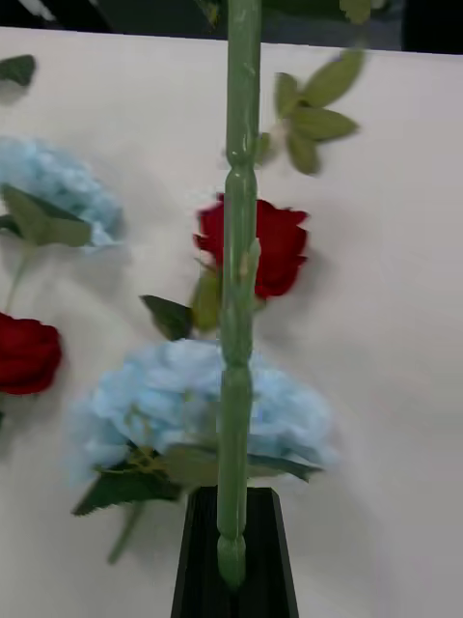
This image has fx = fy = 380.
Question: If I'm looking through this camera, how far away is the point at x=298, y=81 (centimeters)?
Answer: 36.6 cm

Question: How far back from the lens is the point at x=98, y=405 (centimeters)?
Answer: 24.1 cm

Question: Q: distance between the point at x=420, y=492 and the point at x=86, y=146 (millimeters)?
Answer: 488 mm

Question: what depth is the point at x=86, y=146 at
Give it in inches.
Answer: 18.2 in

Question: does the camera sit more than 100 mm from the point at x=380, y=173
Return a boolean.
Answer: true

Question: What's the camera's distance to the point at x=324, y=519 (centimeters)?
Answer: 25.0 cm

